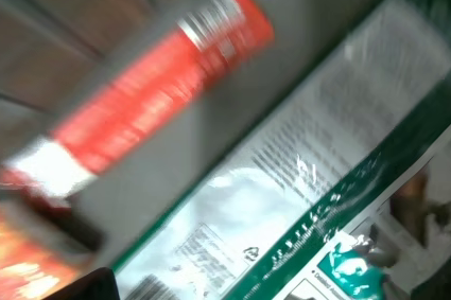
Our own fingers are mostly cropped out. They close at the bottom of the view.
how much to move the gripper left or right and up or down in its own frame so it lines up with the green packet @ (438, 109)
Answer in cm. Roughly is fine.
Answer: Right by 9 centimeters, up by 2 centimeters.
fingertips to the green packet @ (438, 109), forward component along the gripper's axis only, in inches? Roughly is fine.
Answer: 4 inches.
